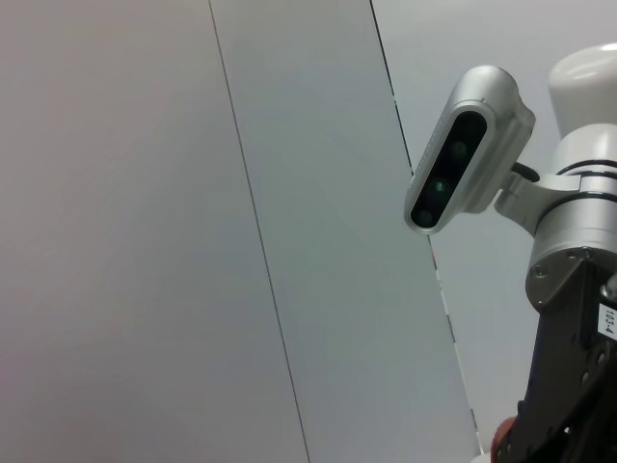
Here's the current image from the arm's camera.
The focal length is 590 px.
**Question:** Depth-wise, which is further back, point (81,65) or point (418,251)?
A. point (81,65) B. point (418,251)
**Answer:** B.

**Question:** Between point (390,141) and point (118,269), how far is it?
A. 176.0 cm B. 49.8 cm C. 26.4 cm D. 93.6 cm
**Answer:** B.

**Question:** Can you tell how far point (151,67) is from the camera?
A. 6.8 cm B. 13.5 cm C. 52.5 cm D. 26.6 cm
**Answer:** C.

**Question:** Give me the direct distance from point (442,52) to point (418,251).
A. 18.3 cm B. 27.8 cm C. 8.0 cm D. 12.1 cm
**Answer:** B.

**Question:** Need depth of point (442,52) from the camera.
A. 388.4 cm B. 845.6 cm C. 81.9 cm D. 178.4 cm
**Answer:** C.

**Question:** Looking at this photo, would you say point (91,141) is nearer to the camera than point (390,141)?
A. No B. Yes
**Answer:** B.

